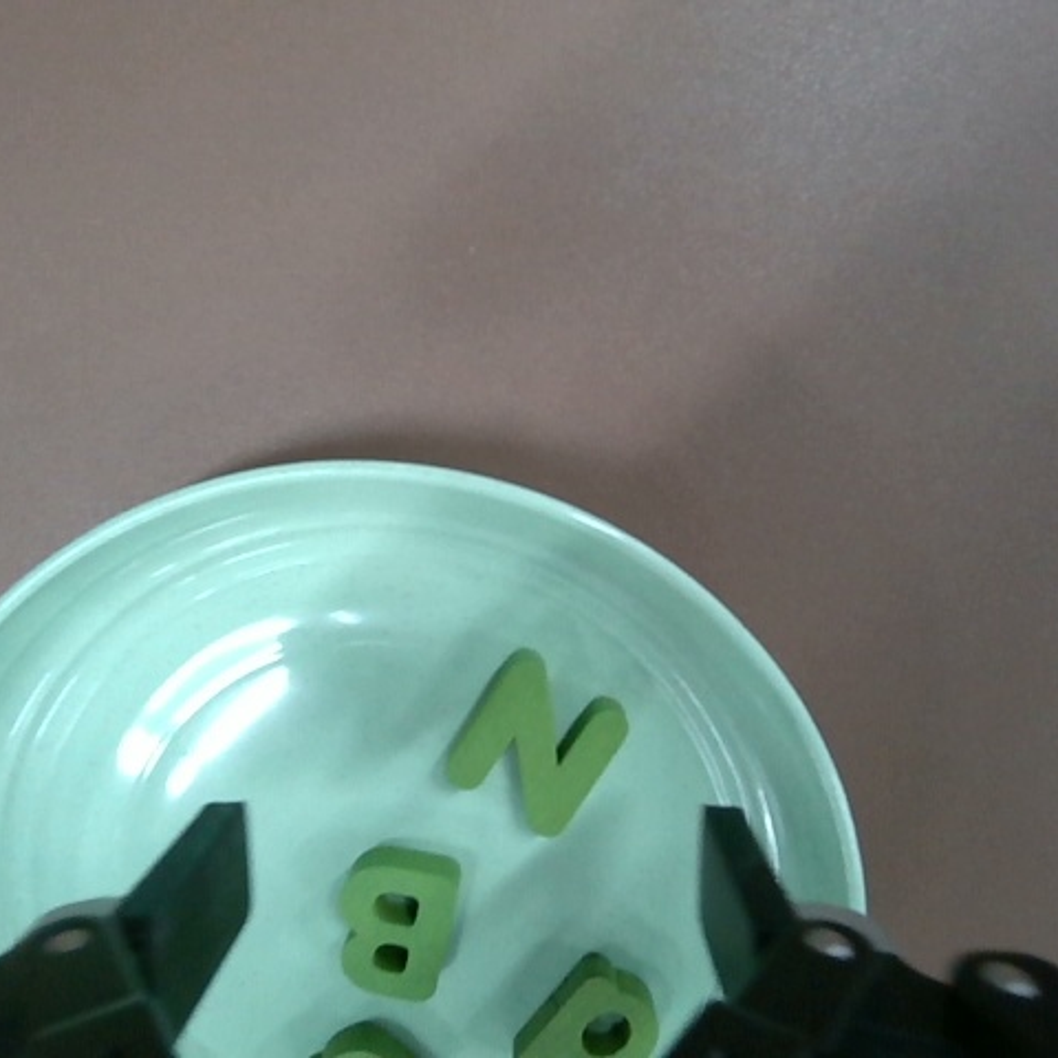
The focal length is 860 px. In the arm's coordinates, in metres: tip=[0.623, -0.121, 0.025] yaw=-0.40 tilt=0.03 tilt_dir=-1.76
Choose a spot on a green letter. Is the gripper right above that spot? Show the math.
Green letter: at (512, 710)
Where the gripper would land: (480, 804)
Gap right in the picture ≈ 0.008 m
Gap up in the picture ≈ 0.023 m
Picture right, in the arm's axes = (cos(yaw), sin(yaw)) = (cos(-0.40), sin(-0.40)) = (0.921, -0.389)
Picture up, in the arm's axes = (-sin(yaw), cos(yaw)) = (0.389, 0.921)
Move = gap right × picture right + gap up × picture up = 0.008 × (0.921, -0.389) + 0.023 × (0.389, 0.921) = (0.016, 0.018) m
New position = tip + move = (0.623, -0.121) + (0.016, 0.018) = (0.639, -0.103) m
Length of the move = √(0.016² + 0.018²) = 0.024 m
Lined up (within 0.02 m)? 0.024 ≥ 0.02, so no
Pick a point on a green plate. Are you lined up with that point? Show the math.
Green plate: at (278, 640)
Where the gripper would land: (480, 804)
Gap right in the picture ≈ -0.041 m
Gap up in the picture ≈ 0.039 m
Picture right, in the arm's axes = (cos(yaw), sin(yaw)) = (cos(-0.40), sin(-0.40)) = (0.921, -0.389)
Picture up, in the arm's axes = (-sin(yaw), cos(yaw)) = (0.389, 0.921)
Move = gap right × picture right + gap up × picture up = -0.041 × (0.921, -0.389) + 0.039 × (0.389, 0.921) = (-0.023, 0.052) m
New position = tip + move = (0.623, -0.121) + (-0.023, 0.052) = (0.600, -0.069) m
Length of the move = √((-0.023)² + 0.052²) = 0.057 m
Lined up (within 0.02 m)? 0.057 ≥ 0.02, so no
